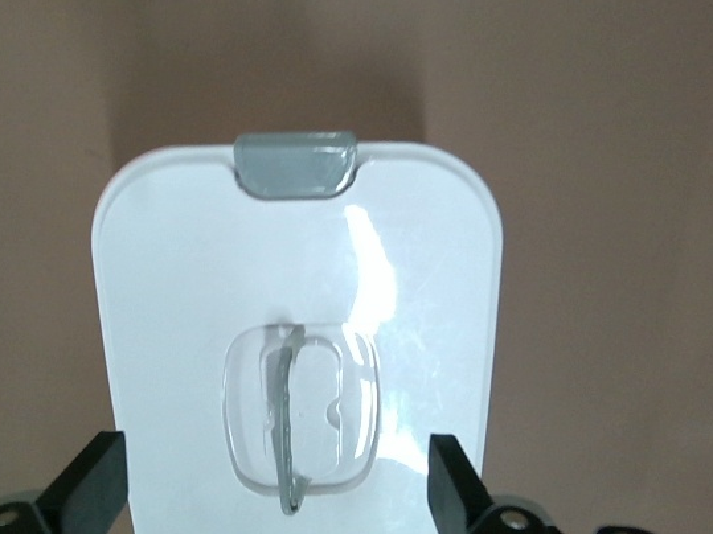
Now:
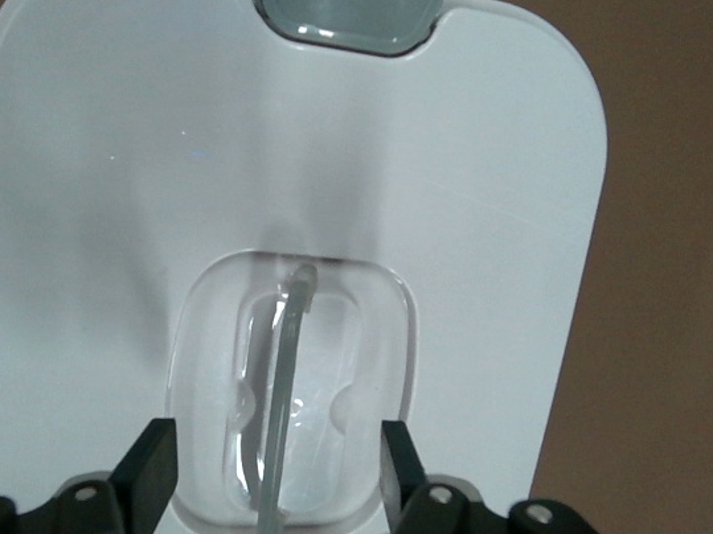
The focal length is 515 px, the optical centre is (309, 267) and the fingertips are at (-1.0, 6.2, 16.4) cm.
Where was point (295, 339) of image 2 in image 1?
[286, 380]
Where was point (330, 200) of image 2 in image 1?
[305, 289]
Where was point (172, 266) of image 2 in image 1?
[215, 338]
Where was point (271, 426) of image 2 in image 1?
[281, 429]
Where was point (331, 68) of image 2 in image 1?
[292, 211]
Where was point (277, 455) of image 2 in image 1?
[282, 447]
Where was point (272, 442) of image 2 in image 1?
[281, 439]
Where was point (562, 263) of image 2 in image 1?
[476, 309]
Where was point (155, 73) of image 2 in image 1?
[186, 232]
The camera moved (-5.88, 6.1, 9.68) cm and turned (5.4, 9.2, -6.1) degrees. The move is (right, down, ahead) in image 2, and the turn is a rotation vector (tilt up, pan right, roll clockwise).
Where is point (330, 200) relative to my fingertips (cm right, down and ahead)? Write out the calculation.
Match in image 1: (305, 289)
Lens distortion: small
With the camera's turn undone = (305, 289) rotated by (-5.4, -9.2, 6.1) degrees = (216, 334)
Disparity in y = 334 - 200 = 134 px
Pixels from centre = 334 - 267 = 67 px
Depth = (focal length × move down - pixels from centre × move ahead) / disparity = (515 × 6.1 - 67 × 9.68) / 134 = (3141.5 - 648.56) / 134 = 2492.94 / 134 = 18.6 cm
Right of the camera = (x - centre x) × depth / focal length = (330 - 309) × 18.6 / 515 = 0.8 cm
Down from the camera = (y - centre y) × depth / focal length = (200 - 267) × 18.6 / 515 = -2.4 cm
Offset = (right, down, depth) - fingertips = (0.8, -2.4, 18.6) - (-1.0, 6.2, 16.4) = (1.8, -8.6, 2.2) cm
Between the fingers? no
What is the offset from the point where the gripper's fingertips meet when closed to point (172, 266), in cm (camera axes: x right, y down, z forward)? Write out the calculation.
Match in image 1: (215, 338)
Lens distortion: small
With the camera's turn undone = (215, 338) rotated by (-5.4, -9.2, 6.1) degrees = (114, 377)
Disparity in y = 377 - 266 = 111 px
Pixels from centre = 377 - 267 = 110 px
Depth = (focal length × move down - pixels from centre × move ahead) / disparity = (515 × 6.1 - 110 × 9.68) / 111 = (3141.5 - 1064.8) / 111 = 2076.7 / 111 = 18.7 cm
Right of the camera = (x - centre x) × depth / focal length = (172 - 309) × 18.7 / 515 = -5.0 cm
Down from the camera = (y - centre y) × depth / focal length = (266 - 267) × 18.7 / 515 = 0.0 cm
Offset = (right, down, depth) - fingertips = (-5.0, 0.0, 18.7) - (-1.0, 6.2, 16.4) = (-4.0, -6.2, 2.3) cm
Between the fingers? no
